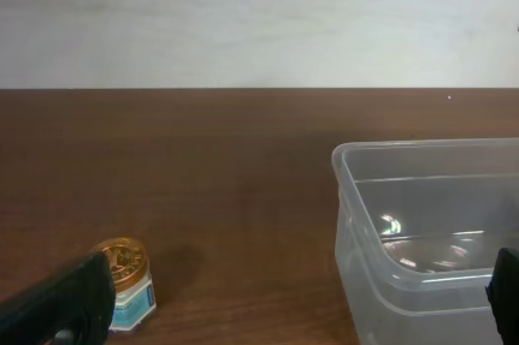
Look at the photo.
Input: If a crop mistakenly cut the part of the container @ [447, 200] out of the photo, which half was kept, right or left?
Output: left
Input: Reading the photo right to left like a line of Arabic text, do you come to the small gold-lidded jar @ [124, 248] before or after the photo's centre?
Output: after
